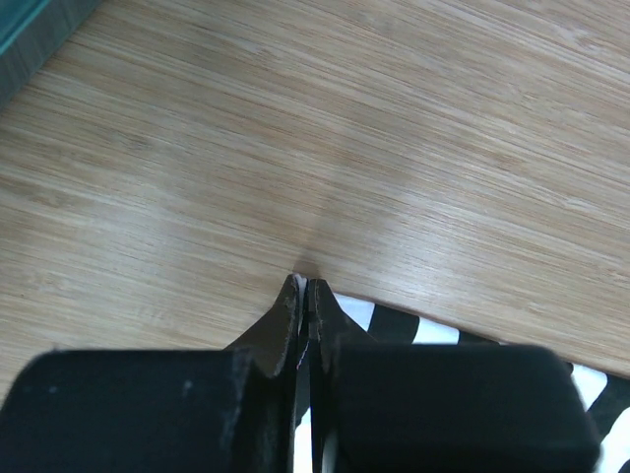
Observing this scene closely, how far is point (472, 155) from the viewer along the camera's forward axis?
0.461 feet

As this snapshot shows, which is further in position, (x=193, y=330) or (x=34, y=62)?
(x=193, y=330)

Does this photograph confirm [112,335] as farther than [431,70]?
Yes

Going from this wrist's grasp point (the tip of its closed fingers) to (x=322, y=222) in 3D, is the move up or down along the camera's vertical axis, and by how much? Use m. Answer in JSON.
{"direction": "up", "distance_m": 0.024}

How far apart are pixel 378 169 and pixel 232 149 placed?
0.172 ft

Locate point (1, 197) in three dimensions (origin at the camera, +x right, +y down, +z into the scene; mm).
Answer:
(-113, -15, 137)

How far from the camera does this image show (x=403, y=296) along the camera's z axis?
0.16m

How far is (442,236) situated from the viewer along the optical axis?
0.492 feet

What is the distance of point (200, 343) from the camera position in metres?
0.16

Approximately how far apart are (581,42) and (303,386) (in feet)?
0.47

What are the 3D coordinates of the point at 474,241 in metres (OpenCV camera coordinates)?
(0.063, 0.001, 0.151)

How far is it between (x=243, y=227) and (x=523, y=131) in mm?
108

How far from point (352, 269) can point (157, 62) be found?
100 mm

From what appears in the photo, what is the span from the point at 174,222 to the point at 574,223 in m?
0.15

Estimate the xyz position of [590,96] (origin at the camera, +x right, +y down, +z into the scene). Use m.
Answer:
(0.097, -0.051, 0.136)

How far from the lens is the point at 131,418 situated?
0.03m

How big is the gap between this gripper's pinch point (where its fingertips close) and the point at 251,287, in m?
0.02

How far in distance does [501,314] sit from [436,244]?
4.5 cm

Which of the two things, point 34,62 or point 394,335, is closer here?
point 34,62

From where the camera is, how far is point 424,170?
0.14 metres

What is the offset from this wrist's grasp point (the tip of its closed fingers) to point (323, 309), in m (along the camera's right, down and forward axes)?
(0.005, 0.001, -0.042)

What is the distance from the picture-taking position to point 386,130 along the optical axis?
136 mm

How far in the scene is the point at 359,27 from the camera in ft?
0.41

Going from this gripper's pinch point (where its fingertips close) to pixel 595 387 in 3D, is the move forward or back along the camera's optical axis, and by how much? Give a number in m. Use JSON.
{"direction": "forward", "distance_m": 0.027}

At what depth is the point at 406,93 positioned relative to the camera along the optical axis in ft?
0.43
